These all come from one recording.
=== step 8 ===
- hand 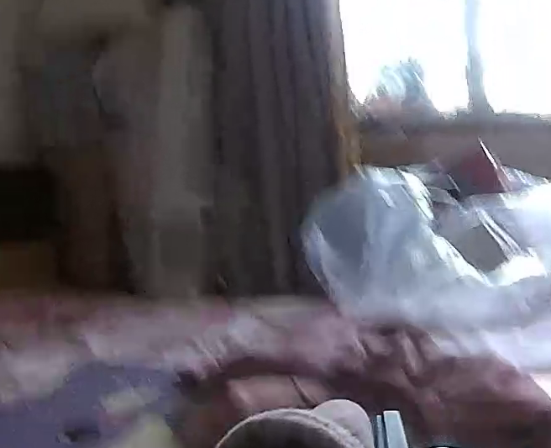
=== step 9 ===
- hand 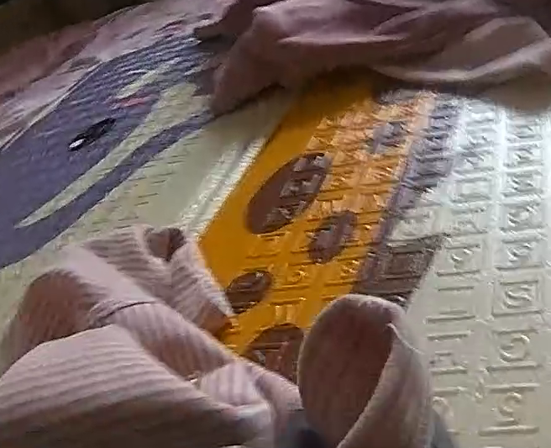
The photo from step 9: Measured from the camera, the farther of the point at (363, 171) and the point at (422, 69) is the point at (422, 69).
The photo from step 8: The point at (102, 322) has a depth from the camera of 4.6 ft.
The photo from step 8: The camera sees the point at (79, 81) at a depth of 6.6 ft.
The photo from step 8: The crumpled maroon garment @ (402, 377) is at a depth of 2.0 ft.
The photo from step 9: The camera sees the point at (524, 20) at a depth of 1.2 ft.
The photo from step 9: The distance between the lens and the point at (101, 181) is 1.5 ft.
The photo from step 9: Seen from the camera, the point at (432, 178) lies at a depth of 1.0 ft.
